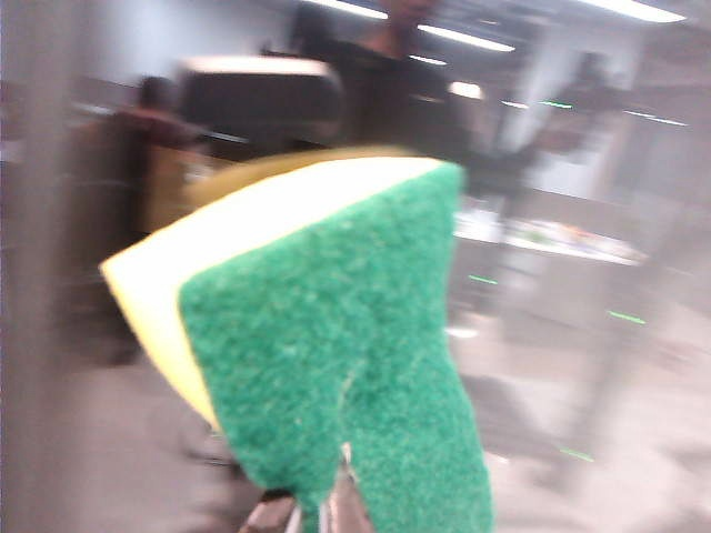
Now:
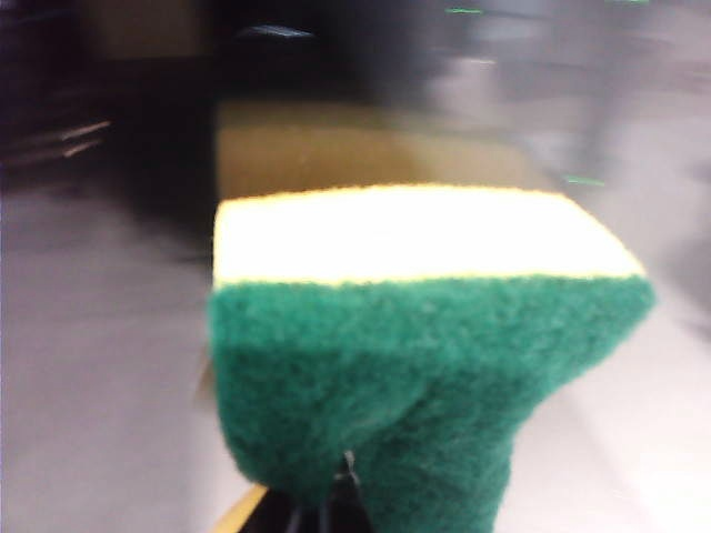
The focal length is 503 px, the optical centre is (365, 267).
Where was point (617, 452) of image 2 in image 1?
out of view
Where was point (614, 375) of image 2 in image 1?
out of view
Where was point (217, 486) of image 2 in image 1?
out of view
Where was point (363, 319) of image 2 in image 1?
moved
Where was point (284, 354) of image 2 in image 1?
moved
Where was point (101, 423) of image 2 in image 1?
out of view
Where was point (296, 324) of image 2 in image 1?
moved
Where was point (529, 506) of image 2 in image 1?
out of view
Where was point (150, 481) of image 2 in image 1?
out of view
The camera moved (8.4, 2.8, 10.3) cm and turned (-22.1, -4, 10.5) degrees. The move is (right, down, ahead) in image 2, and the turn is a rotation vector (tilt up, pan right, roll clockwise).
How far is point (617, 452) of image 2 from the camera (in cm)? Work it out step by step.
Match in image 1: out of view, so can't triangulate
Estimated depth ≈ 60.6 cm
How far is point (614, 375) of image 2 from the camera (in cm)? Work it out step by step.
Match in image 1: out of view, so can't triangulate
Estimated depth ≈ 69.5 cm
